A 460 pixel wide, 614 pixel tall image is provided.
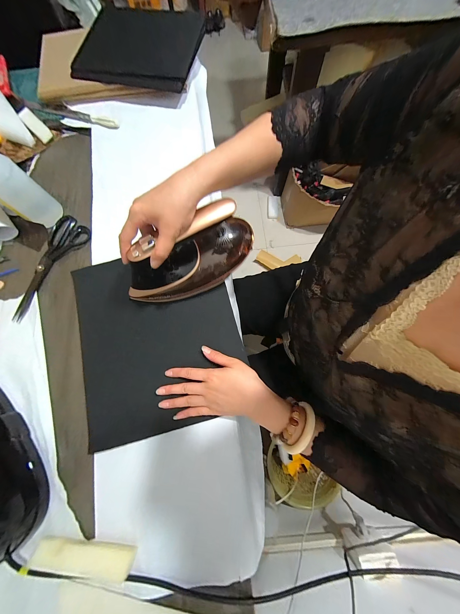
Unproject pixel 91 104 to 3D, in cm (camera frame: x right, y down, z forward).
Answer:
(-37.0, -54.0, 55.8)

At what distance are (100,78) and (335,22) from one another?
66.7 cm

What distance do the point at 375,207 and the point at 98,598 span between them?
2.064 ft

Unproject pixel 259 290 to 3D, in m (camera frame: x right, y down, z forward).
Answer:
(0.081, -0.045, 0.564)

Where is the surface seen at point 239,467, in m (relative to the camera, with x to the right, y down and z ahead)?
(0.018, 0.314, 0.408)

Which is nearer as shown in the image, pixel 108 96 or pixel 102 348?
pixel 102 348

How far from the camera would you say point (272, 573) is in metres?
0.500

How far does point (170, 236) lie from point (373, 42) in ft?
3.211

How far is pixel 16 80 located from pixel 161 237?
84.3 centimetres

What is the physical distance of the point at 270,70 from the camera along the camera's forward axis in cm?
104.8

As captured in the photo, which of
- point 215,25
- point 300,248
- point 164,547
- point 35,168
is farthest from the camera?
point 215,25

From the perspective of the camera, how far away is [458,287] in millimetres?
152

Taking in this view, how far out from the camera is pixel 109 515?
34.1 cm

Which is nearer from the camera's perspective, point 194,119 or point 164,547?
point 164,547

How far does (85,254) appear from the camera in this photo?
0.453 meters

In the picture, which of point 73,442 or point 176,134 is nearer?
point 73,442

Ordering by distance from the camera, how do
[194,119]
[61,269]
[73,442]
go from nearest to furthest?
[73,442] → [61,269] → [194,119]

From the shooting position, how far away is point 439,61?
0.176 m

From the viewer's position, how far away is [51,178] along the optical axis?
520 millimetres

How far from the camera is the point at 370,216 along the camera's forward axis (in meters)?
0.217

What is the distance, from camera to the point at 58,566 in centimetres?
30.4

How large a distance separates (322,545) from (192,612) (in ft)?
1.503

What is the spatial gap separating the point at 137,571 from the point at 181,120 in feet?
3.111
